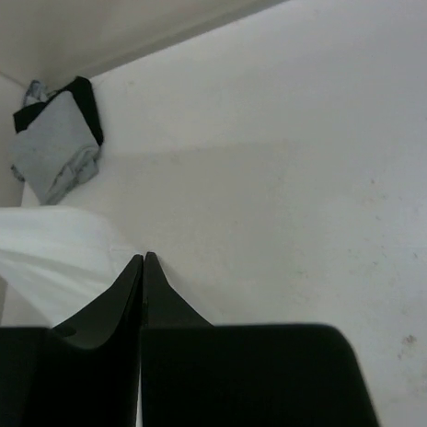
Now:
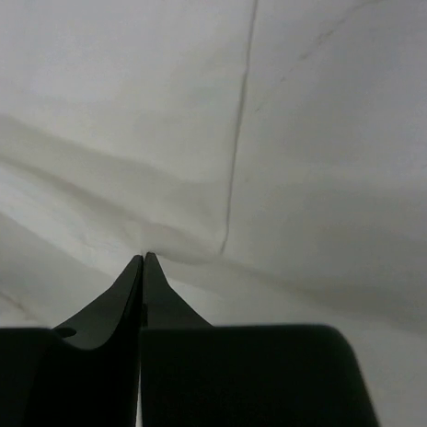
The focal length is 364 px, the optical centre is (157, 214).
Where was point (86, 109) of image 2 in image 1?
hidden
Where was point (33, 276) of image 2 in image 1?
out of view
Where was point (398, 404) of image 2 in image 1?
out of view
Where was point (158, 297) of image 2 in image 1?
on the gripper
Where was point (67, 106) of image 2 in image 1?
hidden
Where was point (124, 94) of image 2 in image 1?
hidden
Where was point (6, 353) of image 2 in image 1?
on the gripper
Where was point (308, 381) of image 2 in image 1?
on the gripper
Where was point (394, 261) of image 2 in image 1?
out of view
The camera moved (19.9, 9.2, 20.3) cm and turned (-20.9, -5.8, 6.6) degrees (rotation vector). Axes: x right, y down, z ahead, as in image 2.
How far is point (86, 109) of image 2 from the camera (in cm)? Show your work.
In image 1: hidden, so can't triangulate
Estimated depth: about 25.8 cm
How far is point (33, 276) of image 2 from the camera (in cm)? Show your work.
In image 1: out of view, so can't triangulate
Estimated depth: about 35.5 cm
